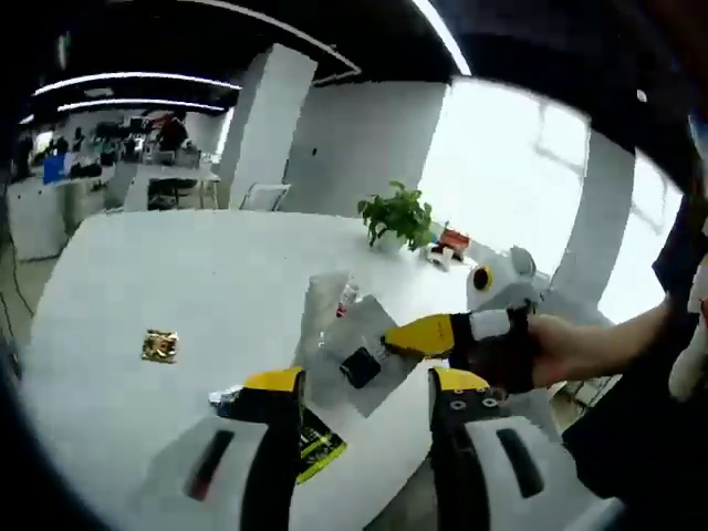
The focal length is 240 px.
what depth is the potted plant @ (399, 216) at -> 102.0 centimetres
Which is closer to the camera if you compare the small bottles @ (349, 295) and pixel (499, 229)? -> the small bottles @ (349, 295)
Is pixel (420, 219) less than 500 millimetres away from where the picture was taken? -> no
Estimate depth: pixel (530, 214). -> 184.7 centimetres
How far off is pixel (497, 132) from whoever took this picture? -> 188.5 centimetres
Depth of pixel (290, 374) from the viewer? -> 9.7 centimetres
